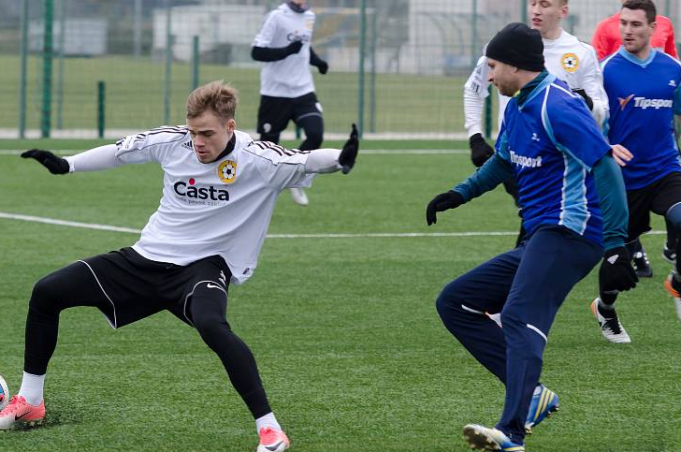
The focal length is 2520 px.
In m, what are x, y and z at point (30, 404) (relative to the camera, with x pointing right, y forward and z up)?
(-1.37, 11.12, -0.79)

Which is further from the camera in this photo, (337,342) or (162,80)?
(162,80)

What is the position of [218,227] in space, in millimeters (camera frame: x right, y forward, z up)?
(-547, 11277, -8)

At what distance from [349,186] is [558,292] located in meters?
19.3

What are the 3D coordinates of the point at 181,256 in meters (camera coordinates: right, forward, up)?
(-0.71, 11.16, -0.14)

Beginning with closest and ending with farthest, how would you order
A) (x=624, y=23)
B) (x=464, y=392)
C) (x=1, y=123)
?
1. (x=464, y=392)
2. (x=624, y=23)
3. (x=1, y=123)

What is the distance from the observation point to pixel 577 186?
10.2 m

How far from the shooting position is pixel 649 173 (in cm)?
1531

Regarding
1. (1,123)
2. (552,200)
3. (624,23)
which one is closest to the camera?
(552,200)

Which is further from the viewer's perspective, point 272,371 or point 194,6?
point 194,6

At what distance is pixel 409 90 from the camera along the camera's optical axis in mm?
41912

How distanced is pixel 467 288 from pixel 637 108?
469 centimetres

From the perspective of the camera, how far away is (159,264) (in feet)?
36.5

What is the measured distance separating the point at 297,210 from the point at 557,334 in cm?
1081

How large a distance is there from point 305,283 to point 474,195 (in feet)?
22.9

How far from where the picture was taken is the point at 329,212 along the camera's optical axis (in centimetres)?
2522

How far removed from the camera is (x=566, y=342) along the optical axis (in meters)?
14.6

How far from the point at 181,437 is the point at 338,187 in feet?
61.0

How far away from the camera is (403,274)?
61.7 feet

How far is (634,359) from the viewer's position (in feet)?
44.9

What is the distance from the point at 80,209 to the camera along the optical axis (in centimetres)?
2544

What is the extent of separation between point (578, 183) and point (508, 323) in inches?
25.7

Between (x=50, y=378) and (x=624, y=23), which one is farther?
(x=624, y=23)
